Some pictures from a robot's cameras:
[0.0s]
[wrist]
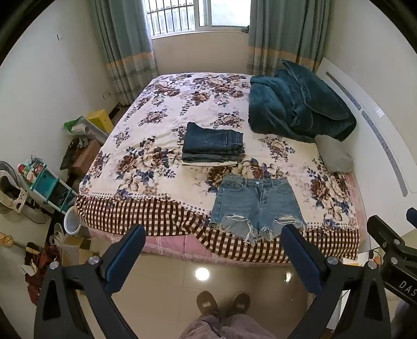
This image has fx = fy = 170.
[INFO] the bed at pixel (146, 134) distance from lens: 44.1 inches.
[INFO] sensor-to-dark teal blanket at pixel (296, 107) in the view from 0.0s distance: 37.1 inches.
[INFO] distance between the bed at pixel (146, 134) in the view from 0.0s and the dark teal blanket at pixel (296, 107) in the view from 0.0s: 42.0 inches.
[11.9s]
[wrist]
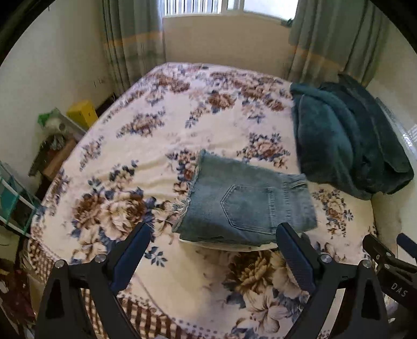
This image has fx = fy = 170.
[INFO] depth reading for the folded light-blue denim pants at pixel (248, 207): 15.3 inches.
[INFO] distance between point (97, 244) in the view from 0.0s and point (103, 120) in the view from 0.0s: 58.1 inches.
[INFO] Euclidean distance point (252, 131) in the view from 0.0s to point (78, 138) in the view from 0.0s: 72.6 inches.
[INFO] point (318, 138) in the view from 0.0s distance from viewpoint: 38.3 inches.
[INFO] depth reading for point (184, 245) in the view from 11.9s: 17.2 inches.
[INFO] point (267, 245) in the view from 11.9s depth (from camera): 17.1 inches.
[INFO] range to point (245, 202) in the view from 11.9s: 15.7 inches.
